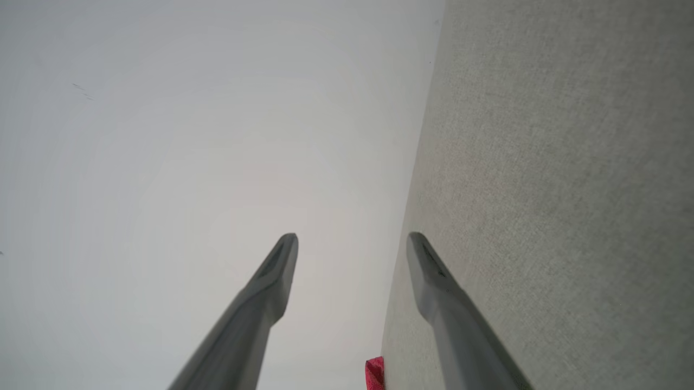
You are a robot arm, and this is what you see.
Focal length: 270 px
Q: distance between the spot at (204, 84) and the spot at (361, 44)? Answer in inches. 11.8
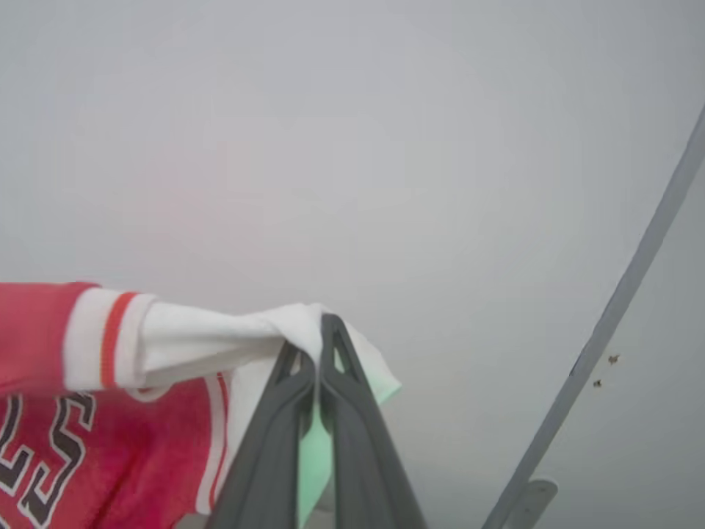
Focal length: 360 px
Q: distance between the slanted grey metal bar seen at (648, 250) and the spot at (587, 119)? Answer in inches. 5.3
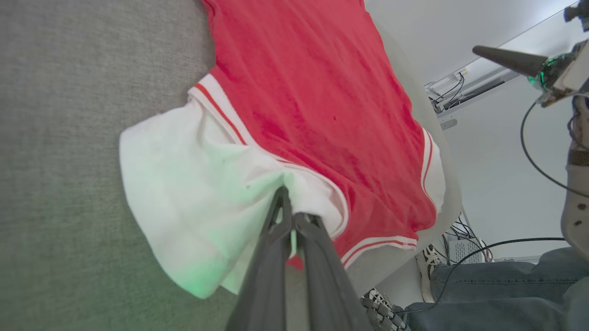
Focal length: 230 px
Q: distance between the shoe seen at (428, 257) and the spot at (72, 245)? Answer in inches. 42.4
